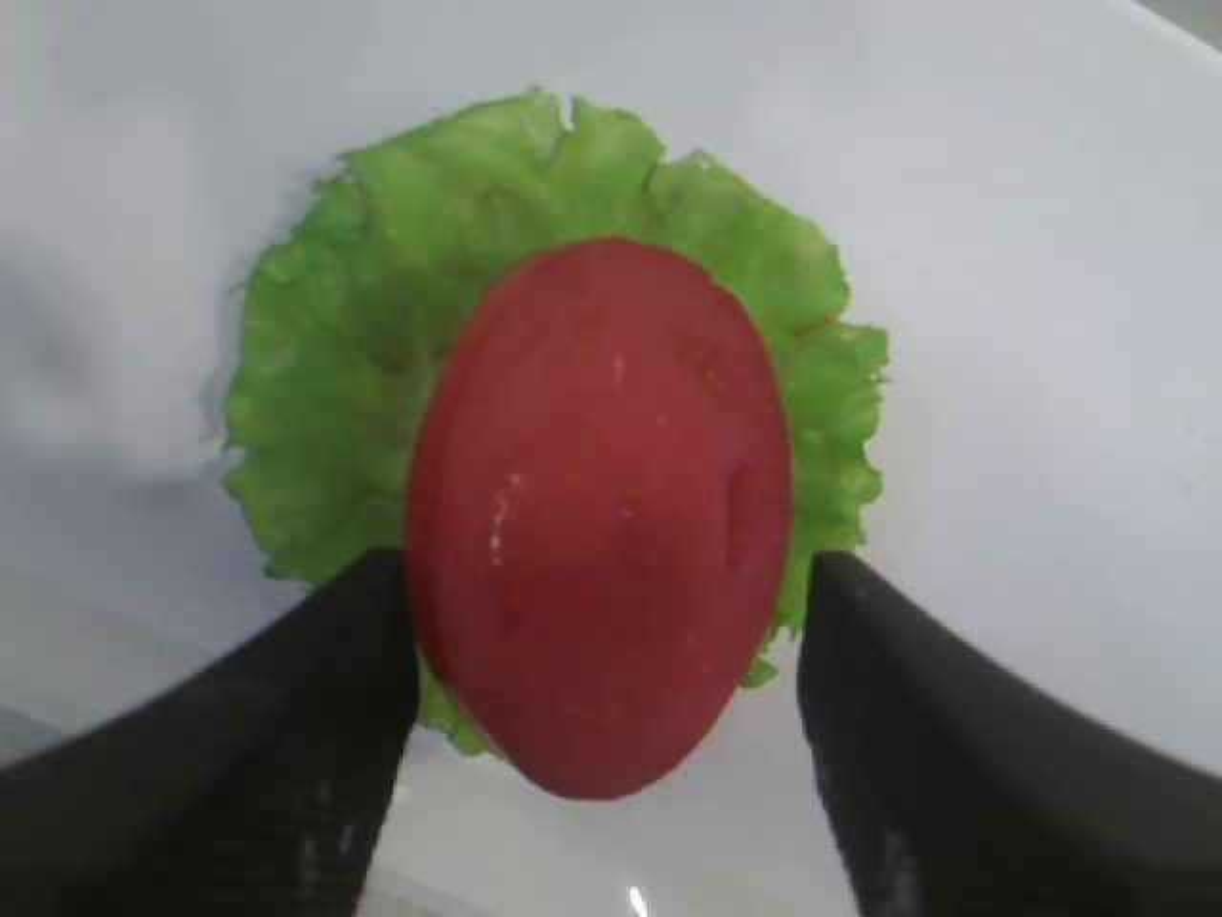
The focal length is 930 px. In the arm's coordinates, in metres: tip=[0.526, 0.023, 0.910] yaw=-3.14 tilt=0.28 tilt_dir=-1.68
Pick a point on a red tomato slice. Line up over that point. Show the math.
Red tomato slice: pixel (602, 516)
Where the gripper would land: (613, 620)
Error right in the image: about -0.002 m
Error up in the image: about 0.014 m
Image right, in the arm's axes = (cos(yaw), sin(yaw)) = (cos(-3.14), sin(-3.14)) = (-1.000, -0.002)
Image up, in the arm's axes = (-sin(yaw), cos(yaw)) = (0.002, -1.000)
Move = error right * image right + error up * image up = -0.002 * (-1.000, -0.002) + 0.014 * (0.002, -1.000) = (0.002, -0.014) m
Target = tip + move = (0.526, 0.023) + (0.002, -0.014) = (0.528, 0.009) m
Length of the move = sqrt(0.002^2 + (-0.014)^2) = 0.014 m
Lined up before the move (within 0.02 m)? 0.014 < 0.02, so yes
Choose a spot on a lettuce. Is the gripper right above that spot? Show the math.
Lettuce: pixel (382, 323)
Where the gripper would land: (613, 620)
Error right in the image: about -0.040 m
Error up in the image: about 0.039 m
Image right, in the arm's axes = (cos(yaw), sin(yaw)) = (cos(-3.14), sin(-3.14)) = (-1.000, -0.002)
Image up, in the arm's axes = (-sin(yaw), cos(yaw)) = (0.002, -1.000)
Move = error right * image right + error up * image up = -0.040 * (-1.000, -0.002) + 0.039 * (0.002, -1.000) = (0.040, -0.039) m
Target = tip + move = (0.526, 0.023) + (0.040, -0.039) = (0.566, -0.016) m
Length of the move = sqrt(0.040^2 + (-0.039)^2) = 0.056 m
Lined up (within 0.02 m)? 0.056 >= 0.02, so no
